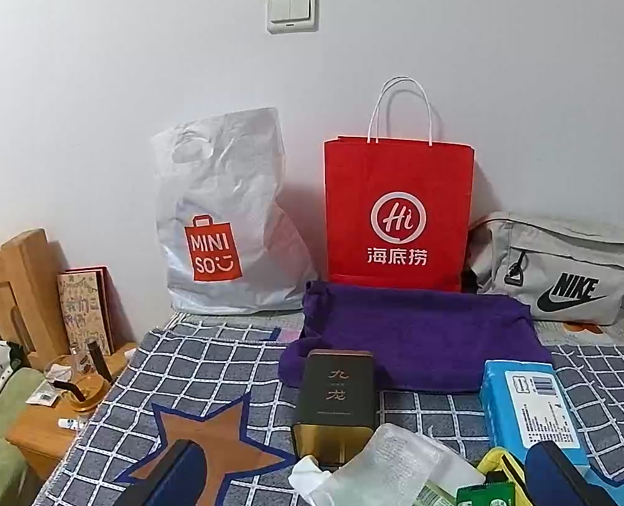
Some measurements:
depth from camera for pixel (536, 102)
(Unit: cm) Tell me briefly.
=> 58.3 centimeters or so.
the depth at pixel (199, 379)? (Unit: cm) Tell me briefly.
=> I'd say 47.8 centimeters.
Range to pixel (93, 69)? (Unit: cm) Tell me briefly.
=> 67.1 centimeters or so.
